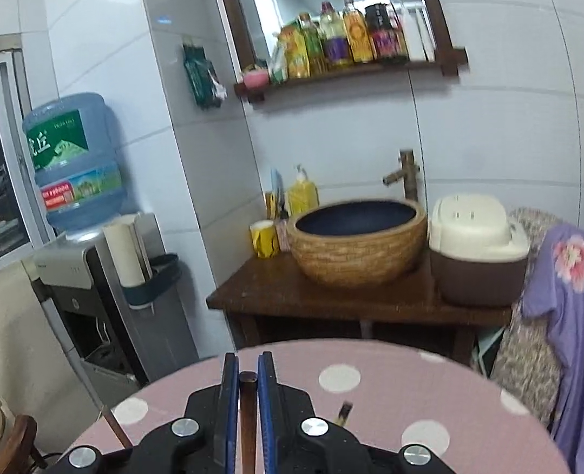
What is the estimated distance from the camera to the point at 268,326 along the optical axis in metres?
0.924

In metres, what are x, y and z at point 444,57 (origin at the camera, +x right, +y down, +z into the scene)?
(0.462, -0.536, 0.806)

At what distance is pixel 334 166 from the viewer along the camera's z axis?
1122mm

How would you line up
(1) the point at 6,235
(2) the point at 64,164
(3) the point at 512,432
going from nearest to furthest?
(3) the point at 512,432 < (2) the point at 64,164 < (1) the point at 6,235

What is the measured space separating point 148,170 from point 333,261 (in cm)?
58.3

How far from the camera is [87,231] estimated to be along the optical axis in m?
0.801

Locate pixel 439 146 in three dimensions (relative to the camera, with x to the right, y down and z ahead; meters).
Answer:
(0.476, -0.296, 0.971)

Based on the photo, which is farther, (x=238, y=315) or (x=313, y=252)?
(x=238, y=315)

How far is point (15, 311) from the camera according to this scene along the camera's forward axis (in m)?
0.749

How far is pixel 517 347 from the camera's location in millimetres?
601

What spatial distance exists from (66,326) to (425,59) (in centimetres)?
139.6

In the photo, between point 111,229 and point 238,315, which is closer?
point 111,229

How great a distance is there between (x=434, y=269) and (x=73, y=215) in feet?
2.999

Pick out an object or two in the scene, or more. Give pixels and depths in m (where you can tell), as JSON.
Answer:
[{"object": "handle", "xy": [248, 448]}, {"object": "rice cooker", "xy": [479, 259], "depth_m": 0.567}, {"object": "basin", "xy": [358, 240], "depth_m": 0.727}]

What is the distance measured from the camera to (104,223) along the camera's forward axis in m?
0.829

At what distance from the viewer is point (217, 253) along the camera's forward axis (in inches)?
38.65

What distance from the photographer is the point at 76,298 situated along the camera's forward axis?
0.793 metres

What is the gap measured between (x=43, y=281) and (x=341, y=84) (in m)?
1.148
